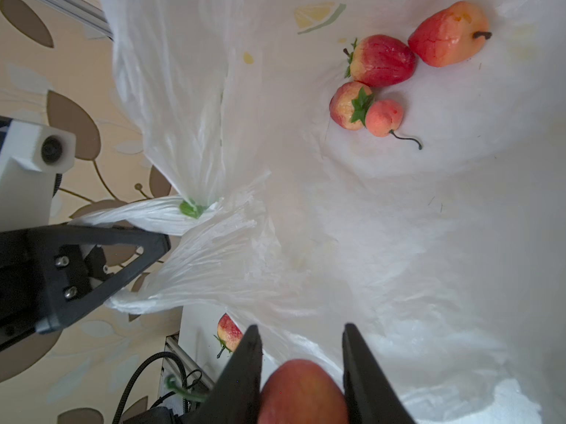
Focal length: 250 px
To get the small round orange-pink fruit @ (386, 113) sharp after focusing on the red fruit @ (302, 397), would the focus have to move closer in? no
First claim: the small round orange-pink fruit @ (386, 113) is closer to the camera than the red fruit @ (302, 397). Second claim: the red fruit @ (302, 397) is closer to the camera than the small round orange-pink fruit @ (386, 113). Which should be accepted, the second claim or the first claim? the second claim
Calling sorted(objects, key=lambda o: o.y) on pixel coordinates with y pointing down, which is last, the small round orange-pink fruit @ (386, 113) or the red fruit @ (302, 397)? the red fruit
